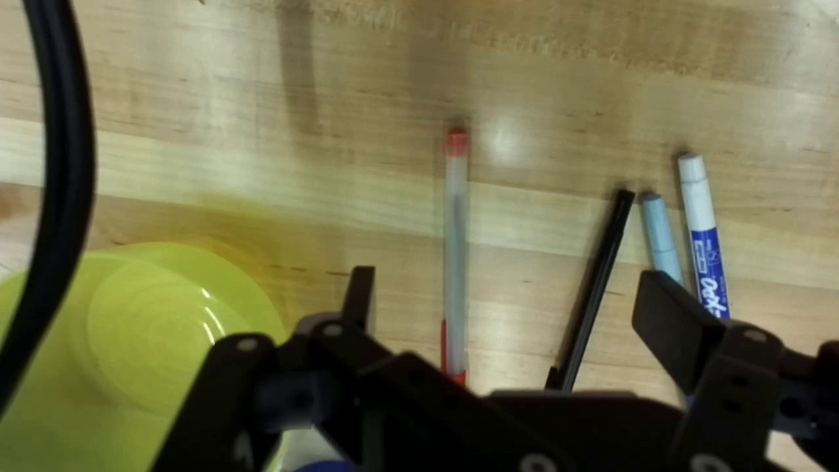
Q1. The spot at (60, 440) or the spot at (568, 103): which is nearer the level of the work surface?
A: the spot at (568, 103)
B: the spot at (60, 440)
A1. A

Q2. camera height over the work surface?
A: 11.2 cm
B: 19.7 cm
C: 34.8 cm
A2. B

